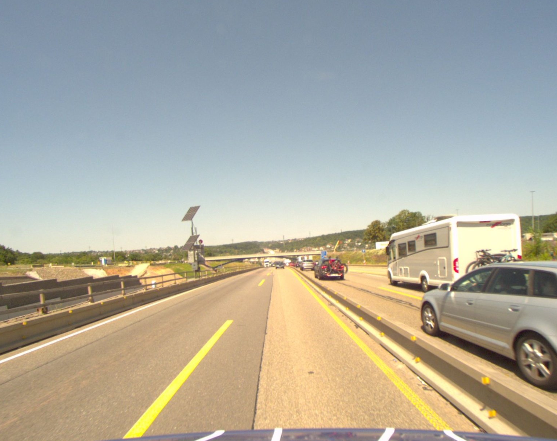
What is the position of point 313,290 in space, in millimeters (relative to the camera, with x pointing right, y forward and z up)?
(1791, 16521, -3543)

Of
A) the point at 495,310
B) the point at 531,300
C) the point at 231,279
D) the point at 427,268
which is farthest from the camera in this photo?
the point at 231,279

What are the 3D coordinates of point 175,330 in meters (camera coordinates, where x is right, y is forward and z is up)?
(-2.57, 7.94, -2.72)

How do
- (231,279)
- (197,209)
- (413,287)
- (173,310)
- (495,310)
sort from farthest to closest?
(231,279) > (197,209) > (413,287) > (173,310) > (495,310)

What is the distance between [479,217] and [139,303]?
1204 centimetres

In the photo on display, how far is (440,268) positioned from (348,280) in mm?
11175

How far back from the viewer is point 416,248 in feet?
45.1

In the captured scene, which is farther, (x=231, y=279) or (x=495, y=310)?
(x=231, y=279)

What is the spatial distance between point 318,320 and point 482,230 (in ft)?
19.6

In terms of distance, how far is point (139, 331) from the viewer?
7.83 meters

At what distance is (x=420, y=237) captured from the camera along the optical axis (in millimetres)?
13408

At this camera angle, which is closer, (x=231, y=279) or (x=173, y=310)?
(x=173, y=310)

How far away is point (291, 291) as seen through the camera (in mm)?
16179

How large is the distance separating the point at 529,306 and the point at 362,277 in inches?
852

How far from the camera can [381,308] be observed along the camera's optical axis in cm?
1008

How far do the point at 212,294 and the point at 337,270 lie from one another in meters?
8.90

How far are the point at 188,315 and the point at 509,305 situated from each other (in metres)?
8.31

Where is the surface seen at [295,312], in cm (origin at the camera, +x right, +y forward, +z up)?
(53, 994, -284)

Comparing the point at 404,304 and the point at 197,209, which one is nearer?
the point at 404,304

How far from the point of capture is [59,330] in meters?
7.66

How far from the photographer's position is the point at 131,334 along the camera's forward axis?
757 cm

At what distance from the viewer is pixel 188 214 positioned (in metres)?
27.3

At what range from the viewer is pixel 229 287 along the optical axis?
65.5 ft
